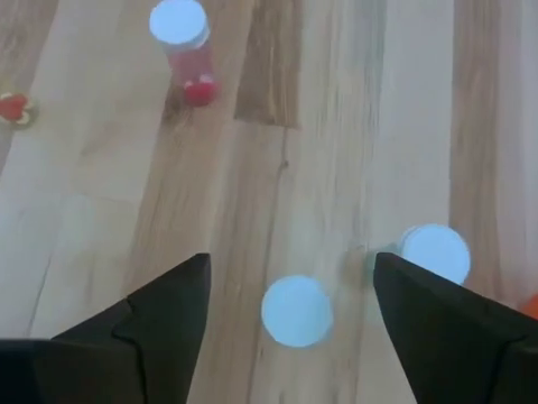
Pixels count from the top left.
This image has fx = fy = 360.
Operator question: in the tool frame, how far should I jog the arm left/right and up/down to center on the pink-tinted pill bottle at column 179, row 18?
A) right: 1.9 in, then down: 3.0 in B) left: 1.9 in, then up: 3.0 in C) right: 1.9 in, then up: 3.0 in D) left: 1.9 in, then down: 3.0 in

B) left: 1.9 in, then up: 3.0 in

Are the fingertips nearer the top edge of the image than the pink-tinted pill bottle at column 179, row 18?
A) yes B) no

B) no

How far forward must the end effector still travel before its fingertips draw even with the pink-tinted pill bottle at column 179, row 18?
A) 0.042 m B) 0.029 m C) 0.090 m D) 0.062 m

C) 0.090 m

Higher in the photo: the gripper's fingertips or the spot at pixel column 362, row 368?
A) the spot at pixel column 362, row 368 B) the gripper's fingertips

B) the gripper's fingertips

